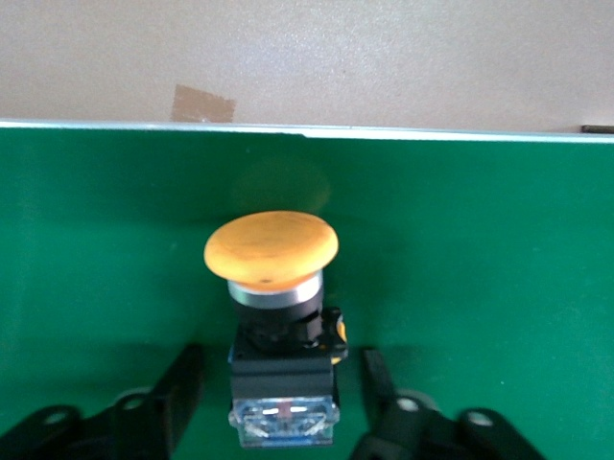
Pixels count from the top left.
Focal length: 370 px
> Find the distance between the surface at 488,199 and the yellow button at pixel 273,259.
Best guess: 76 mm.
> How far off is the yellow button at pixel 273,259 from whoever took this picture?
Estimated at 111 mm.
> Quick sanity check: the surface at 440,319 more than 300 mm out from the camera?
no
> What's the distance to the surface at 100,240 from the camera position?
That's 127 mm.
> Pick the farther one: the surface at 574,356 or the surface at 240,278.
Farther: the surface at 574,356
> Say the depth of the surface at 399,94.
The surface at 399,94 sits about 180 mm away.
